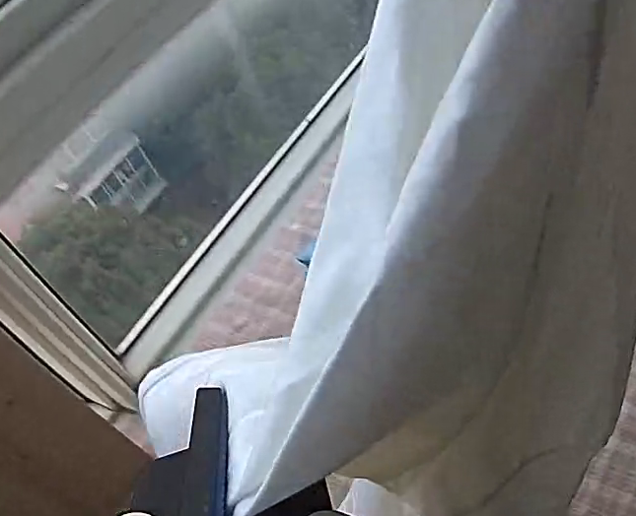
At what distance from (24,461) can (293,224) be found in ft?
1.640

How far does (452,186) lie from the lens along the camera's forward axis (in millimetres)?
89

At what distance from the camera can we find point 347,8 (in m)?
0.978

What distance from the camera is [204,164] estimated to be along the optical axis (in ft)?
2.748

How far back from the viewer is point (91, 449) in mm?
609

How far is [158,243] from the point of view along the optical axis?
81.0cm

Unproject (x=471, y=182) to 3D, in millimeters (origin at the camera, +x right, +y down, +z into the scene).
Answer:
(24, -11, 90)

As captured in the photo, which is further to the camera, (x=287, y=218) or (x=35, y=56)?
(x=287, y=218)

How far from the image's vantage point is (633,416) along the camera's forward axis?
21.37 inches

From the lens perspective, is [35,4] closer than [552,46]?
No

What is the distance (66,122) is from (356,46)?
2.008 ft

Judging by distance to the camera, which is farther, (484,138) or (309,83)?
(309,83)

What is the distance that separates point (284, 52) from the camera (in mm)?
898

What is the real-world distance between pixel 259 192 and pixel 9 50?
481mm

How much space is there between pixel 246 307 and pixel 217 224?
149mm

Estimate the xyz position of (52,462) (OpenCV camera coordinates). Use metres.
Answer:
(-0.274, 0.220, 0.572)

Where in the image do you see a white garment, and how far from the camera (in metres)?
[489,168], 0.090 metres

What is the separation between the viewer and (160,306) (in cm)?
82.9
